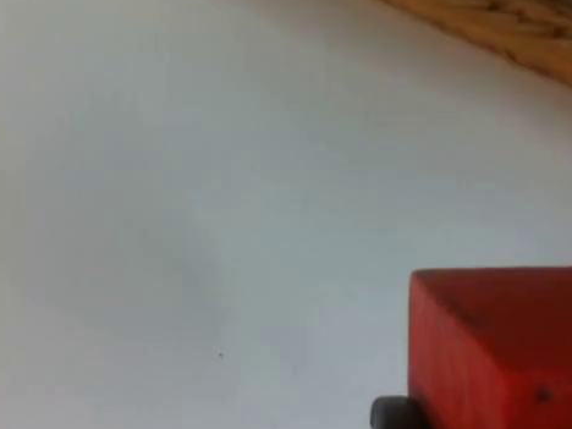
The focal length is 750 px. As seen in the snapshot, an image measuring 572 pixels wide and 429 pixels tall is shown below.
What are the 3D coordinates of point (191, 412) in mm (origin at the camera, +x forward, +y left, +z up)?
(287, 37, -77)

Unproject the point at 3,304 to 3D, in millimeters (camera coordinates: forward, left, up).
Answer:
(282, 106, -34)

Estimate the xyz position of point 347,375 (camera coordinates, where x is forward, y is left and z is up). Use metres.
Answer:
(0.298, -0.025, -0.065)

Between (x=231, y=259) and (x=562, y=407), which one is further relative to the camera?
(x=231, y=259)

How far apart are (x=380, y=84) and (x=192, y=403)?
149mm

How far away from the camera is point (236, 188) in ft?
0.98

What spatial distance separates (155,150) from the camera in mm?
296

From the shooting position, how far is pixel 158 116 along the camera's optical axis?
11.71 inches

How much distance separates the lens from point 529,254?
0.31 metres

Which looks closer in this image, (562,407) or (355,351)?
(562,407)

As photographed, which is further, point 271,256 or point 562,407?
point 271,256

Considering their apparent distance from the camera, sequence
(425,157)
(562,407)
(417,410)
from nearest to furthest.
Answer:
(562,407)
(417,410)
(425,157)

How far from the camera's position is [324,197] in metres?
0.30

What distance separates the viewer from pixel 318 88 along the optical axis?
30.8 cm

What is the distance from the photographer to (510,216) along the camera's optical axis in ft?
1.03

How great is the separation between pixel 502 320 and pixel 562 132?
252 millimetres

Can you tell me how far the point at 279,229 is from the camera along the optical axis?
0.30 metres

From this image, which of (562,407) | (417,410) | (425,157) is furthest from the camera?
(425,157)

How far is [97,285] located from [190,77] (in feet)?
0.29

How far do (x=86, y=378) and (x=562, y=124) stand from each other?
0.726 ft

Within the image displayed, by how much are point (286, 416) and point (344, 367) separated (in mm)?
30

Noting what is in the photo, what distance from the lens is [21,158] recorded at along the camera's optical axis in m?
0.29

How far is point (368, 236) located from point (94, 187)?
0.362ft
